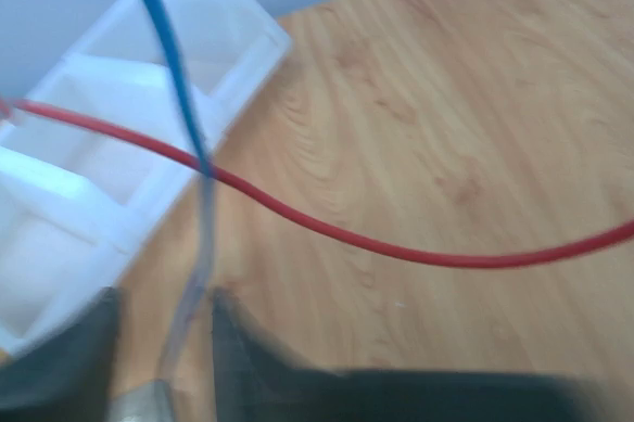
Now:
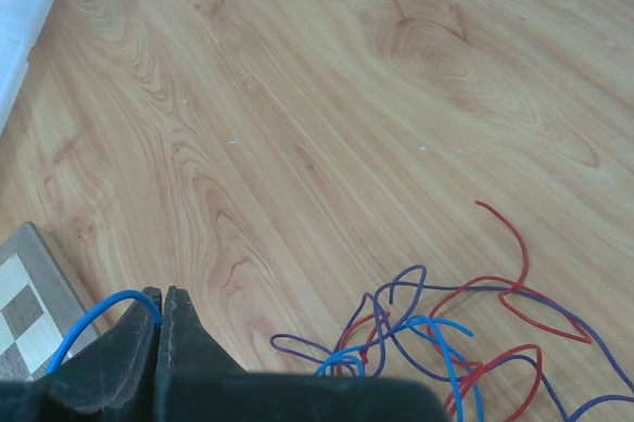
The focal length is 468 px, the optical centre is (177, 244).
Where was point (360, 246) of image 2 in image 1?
out of view
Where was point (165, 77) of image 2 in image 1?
[379, 258]
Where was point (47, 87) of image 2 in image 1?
[218, 195]
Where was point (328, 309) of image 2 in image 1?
out of view
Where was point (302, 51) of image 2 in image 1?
[596, 318]
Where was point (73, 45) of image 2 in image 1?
[263, 156]
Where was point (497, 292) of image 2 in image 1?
out of view
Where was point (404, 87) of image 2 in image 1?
out of view
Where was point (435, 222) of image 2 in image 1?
out of view
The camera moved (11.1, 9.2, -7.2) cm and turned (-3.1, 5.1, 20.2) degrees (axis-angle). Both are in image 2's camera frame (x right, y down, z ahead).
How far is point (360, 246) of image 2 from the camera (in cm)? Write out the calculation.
In image 1: out of view, so can't triangulate
Depth by eye ≈ 27.3 cm
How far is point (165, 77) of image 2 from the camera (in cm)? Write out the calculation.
In image 1: (379, 258)
Lens distortion: small
With the camera's turn undone = (379, 258) rotated by (3.1, -5.1, -20.2) degrees = (321, 172)
Parallax in x = 321 − 165 = 156 px
Pixels from centre = 321 − 177 = 144 px
Depth = (focal length × move right − pixels from centre × move ahead) / parallax = (468 × 11.1 − 144 × (-7.2)) / 156 = (5194.8 − (-1036.8)) / 156 = 6231.6 / 156 = 39.9 cm
